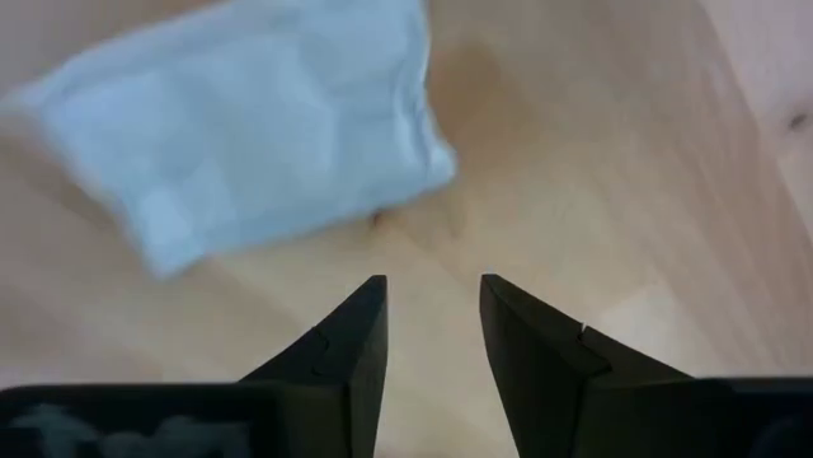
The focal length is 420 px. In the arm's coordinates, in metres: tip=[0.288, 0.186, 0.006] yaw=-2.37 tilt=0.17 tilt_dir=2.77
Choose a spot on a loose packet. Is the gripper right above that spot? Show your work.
Loose packet: pixel (241, 121)
Going straight down, the gripper lands at: (435, 258)
Error right in the image ≈ -0.049 m
Error up in the image ≈ 0.043 m
Image right, in the arm's axes = (cos(yaw), sin(yaw)) = (cos(-2.37), sin(-2.37)) = (-0.717, -0.697)
Image up, in the arm's axes = (-sin(yaw), cos(yaw)) = (0.697, -0.717)
Move = error right × image right + error up × image up = -0.049 × (-0.717, -0.697) + 0.043 × (0.697, -0.717) = (0.065, 0.003) m
Target = tip + move = (0.288, 0.186) + (0.065, 0.003) = (0.353, 0.189) m
Length of the move = √(0.065² + 0.003²) = 0.065 m
Lined up (within 0.02 m)? 0.065 ≥ 0.02, so no
